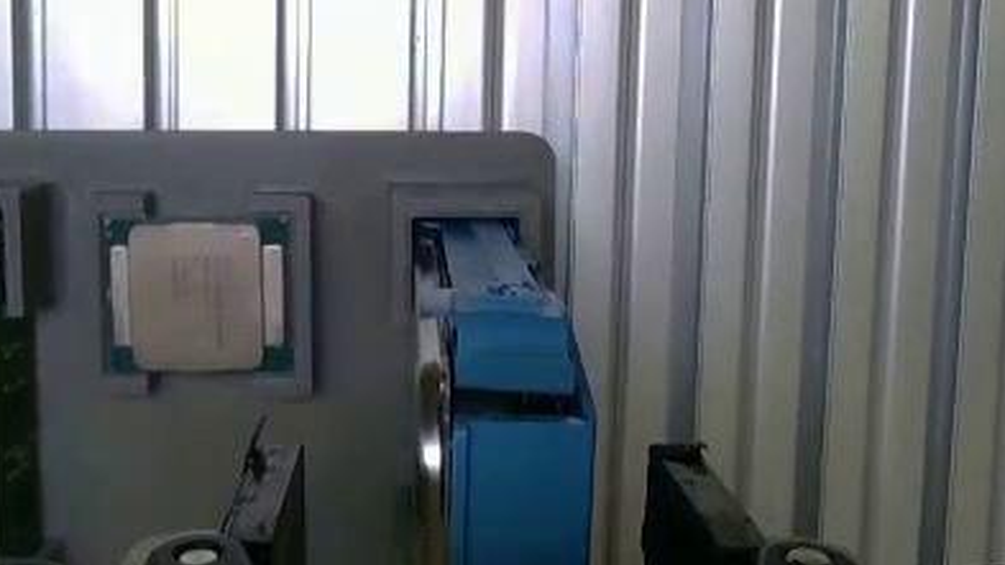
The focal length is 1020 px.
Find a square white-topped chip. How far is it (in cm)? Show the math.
Location: (195, 272)
Endpoints: (196, 223), (196, 371)
Size in pixels = 371 - 223 = 148 px
Real size ~ 4.2 cm
Distance from the camera = focal length * real size / size in pixels = 1020 * 4.2 / 148 = 28.9 cm
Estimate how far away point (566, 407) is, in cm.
15.2
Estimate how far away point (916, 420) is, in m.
0.306
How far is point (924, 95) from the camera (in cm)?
30.0
